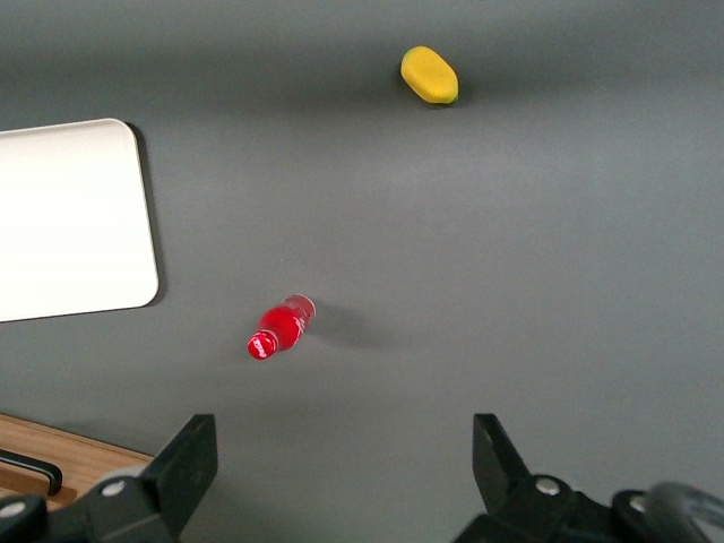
### dist the surface at 274,187 to the surface at 311,28 in cm? Return JSON.
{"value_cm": 20.8}

### i need the depth for the surface at 491,494
Give it in cm. Return JSON.
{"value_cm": 12.1}

### Please tell me the depth of the surface at 429,518 as seen from the camera. Give it in cm. Return JSON.
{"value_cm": 65.8}

### How far is the surface at 282,68 from me, looking through this camera in cm? Return JSON.
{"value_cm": 58.9}

